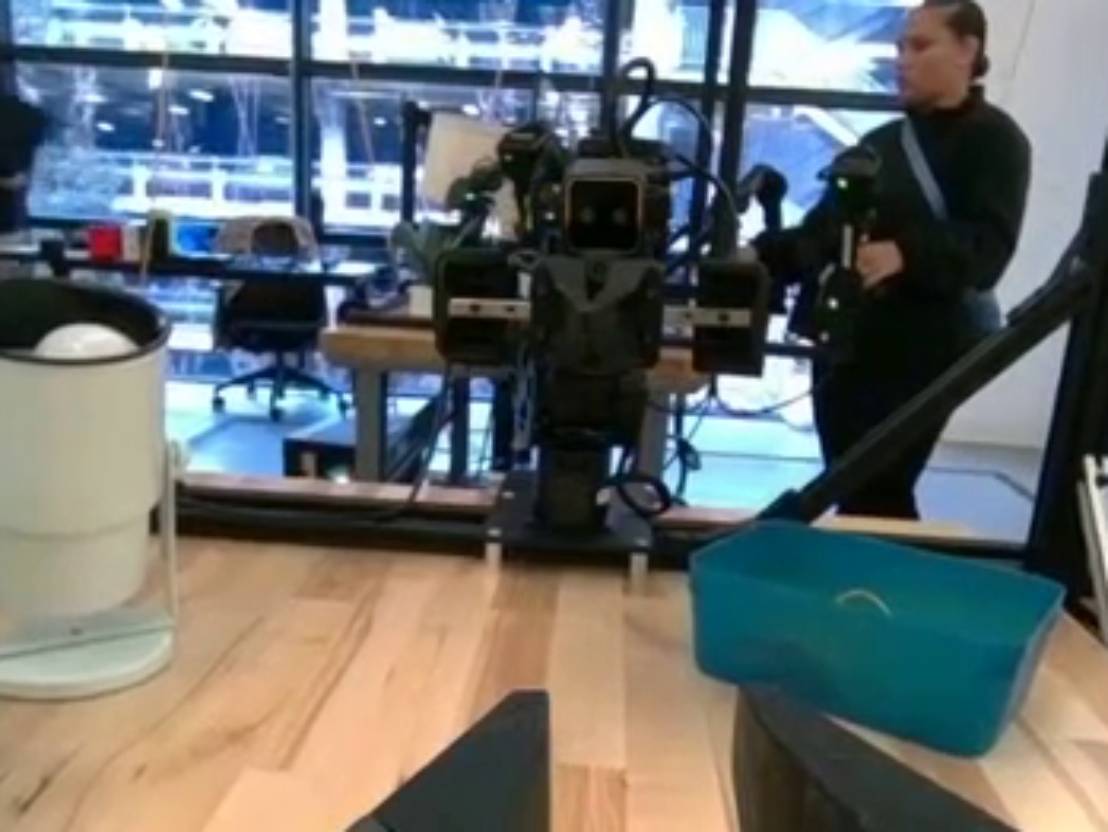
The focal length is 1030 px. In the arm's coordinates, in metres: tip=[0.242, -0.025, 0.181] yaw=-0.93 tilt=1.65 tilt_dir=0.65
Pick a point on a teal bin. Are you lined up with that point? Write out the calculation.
Teal bin: pixel (893, 630)
Going straight down, the gripper lands: below the picture
Gap right in the picture ≈ 0.167 m
Gap up in the picture ≈ 0.393 m
Picture right, in the arm's axes = (cos(yaw), sin(yaw)) = (cos(-0.93), sin(-0.93)) = (0.598, -0.802)
Picture up, in the arm's axes = (-sin(yaw), cos(yaw)) = (0.802, 0.598)
Move = gap right · picture right + gap up · picture up = 0.167 · (0.598, -0.802) + 0.393 · (0.802, 0.598) = (0.415, 0.101) m
Target = tip + move = (0.242, -0.025) + (0.415, 0.101) = (0.657, 0.076) m
Distance to move = √(0.415² + 0.101²) = 0.427 m
Lined up (within 0.02 m)? 0.427 ≥ 0.02, so no
